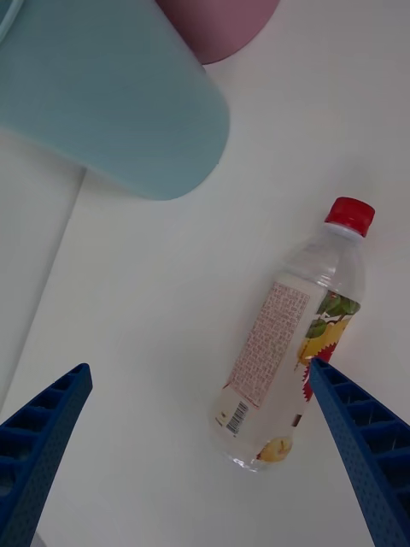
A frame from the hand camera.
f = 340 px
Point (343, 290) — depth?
Looks like 9.0 inches.
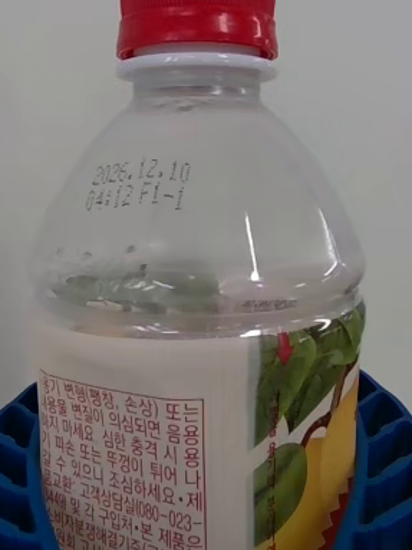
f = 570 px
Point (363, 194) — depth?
Looks like 16.7 inches.
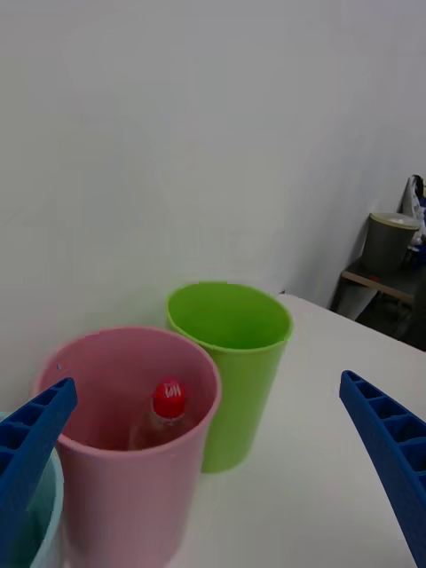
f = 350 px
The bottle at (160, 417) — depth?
Looks like 12.7 inches.
